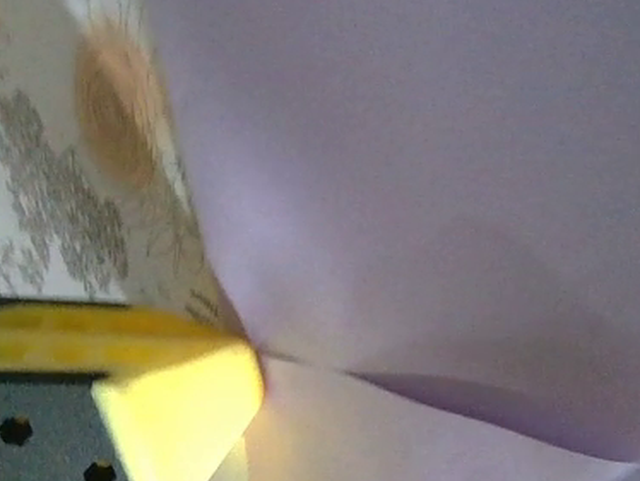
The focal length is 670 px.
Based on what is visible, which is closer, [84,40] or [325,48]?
[325,48]

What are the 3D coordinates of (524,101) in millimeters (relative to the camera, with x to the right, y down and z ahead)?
(27, -18, 90)

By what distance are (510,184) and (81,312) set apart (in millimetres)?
105

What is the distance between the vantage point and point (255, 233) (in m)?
0.140

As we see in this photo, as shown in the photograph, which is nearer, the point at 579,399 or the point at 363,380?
the point at 579,399

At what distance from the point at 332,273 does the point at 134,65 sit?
7.2 centimetres

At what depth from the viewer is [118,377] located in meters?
0.122

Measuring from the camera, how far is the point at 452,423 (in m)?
0.114

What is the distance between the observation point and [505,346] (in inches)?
4.02

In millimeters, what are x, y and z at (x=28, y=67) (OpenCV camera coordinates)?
(-87, -51, 198)

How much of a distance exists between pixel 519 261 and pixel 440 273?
0.047 feet

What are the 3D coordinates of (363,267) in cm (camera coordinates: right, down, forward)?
(0.8, 0.5, 12.0)

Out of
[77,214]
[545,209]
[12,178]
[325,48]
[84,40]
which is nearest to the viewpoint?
[545,209]

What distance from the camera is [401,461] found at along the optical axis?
125mm

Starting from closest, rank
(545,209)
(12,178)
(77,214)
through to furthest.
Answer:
(545,209)
(77,214)
(12,178)

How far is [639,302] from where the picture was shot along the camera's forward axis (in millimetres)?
86

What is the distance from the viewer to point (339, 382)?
13.2cm

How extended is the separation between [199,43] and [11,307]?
7.4 centimetres

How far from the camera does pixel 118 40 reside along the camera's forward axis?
0.158 meters

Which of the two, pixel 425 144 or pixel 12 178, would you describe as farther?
pixel 12 178

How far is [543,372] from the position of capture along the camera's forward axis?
3.87 inches

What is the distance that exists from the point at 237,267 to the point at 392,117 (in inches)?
2.22

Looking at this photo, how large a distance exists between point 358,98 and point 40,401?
77mm
